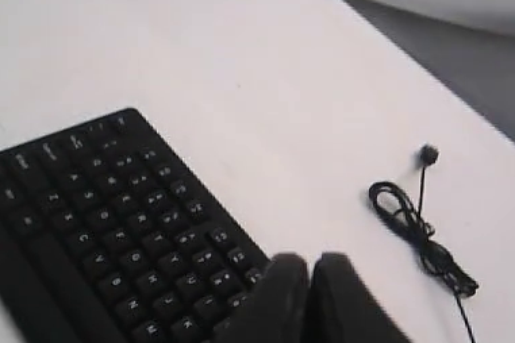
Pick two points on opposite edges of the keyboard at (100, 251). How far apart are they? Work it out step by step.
Real size ≈ 14.8 cm
Edges: (8, 309), (205, 187)
Apparent size = √((205 − 8)² + (309 − 187)²) = 232 px
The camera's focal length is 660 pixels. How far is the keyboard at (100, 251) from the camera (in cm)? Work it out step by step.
Depth = focal length × real size / apparent size = 660 × 14.8 / 232 = 42.1 cm
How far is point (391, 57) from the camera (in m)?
0.708
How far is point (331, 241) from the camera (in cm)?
50.2
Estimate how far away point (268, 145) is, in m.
0.558
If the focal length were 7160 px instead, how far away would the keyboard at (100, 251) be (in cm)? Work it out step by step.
Depth = focal length × real size / apparent size = 7160 × 14.8 / 232 = 456.8 cm
